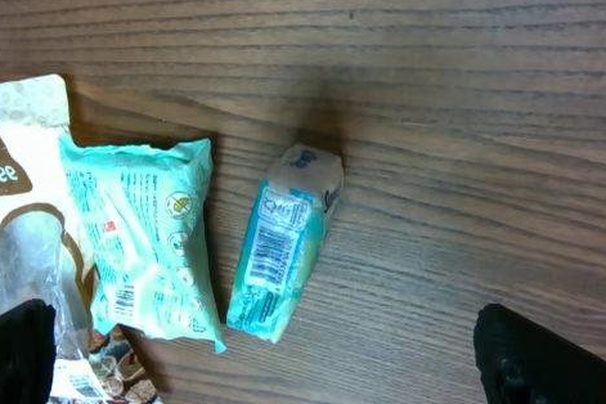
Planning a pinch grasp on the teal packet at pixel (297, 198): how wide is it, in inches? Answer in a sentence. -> The real width of the teal packet at pixel (297, 198) is roughly 1.1 inches.
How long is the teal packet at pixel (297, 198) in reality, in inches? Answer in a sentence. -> Along its longest axis, the teal packet at pixel (297, 198) measures 3.3 inches.
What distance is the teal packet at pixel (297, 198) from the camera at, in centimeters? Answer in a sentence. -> The distance from the camera to the teal packet at pixel (297, 198) is 14.9 centimeters.
